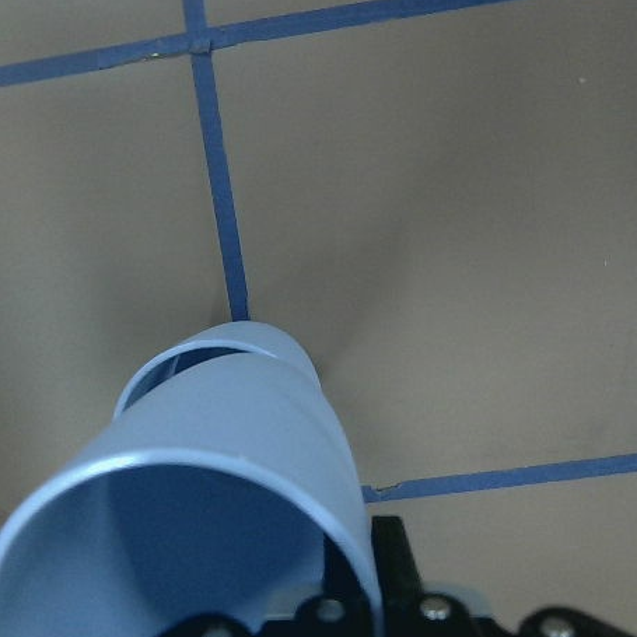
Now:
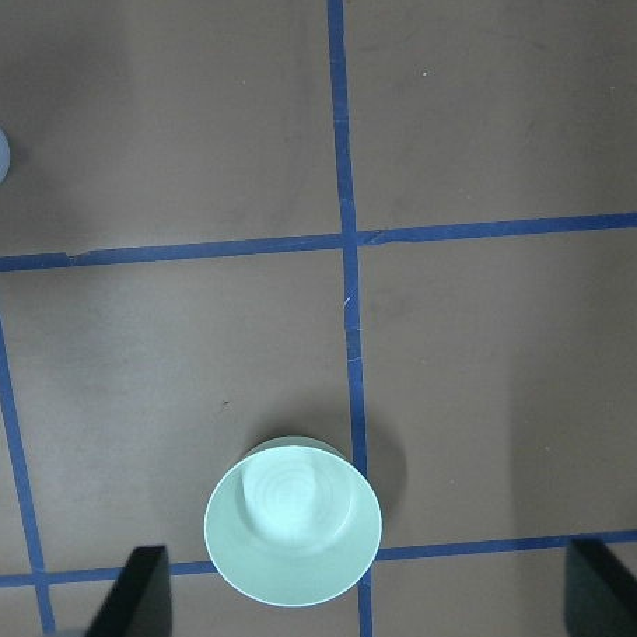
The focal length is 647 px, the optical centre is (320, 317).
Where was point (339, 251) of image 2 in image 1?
out of view
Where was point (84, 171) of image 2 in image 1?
[398, 386]
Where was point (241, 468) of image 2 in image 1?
out of view
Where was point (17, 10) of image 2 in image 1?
[317, 198]
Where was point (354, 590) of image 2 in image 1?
out of view
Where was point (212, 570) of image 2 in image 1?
out of view
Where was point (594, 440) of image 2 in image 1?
out of view
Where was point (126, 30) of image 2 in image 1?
[455, 211]
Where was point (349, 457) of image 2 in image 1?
out of view
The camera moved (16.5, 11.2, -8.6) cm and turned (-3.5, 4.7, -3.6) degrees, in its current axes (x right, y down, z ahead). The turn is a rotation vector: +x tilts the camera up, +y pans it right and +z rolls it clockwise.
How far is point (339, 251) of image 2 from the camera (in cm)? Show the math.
In image 1: out of view, so can't triangulate
Depth ≈ 43.9 cm
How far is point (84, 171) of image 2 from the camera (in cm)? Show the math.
In image 1: (398, 386)
Lens distortion: small
Without the rotation = (398, 386) rotated by (3.5, -4.7, 3.6) degrees = (341, 349)
Shift in x = 341 - 84 = 257 px
Pixels from centre = 341 - 320 = 21 px
Depth = (focal length · move right - pixels from centre · move ahead) / shift = (647 · 16.5 - 21 · (-8.6)) / 257 = (10675.5 - (-180.6)) / 257 = 10856.1 / 257 = 42.2 cm
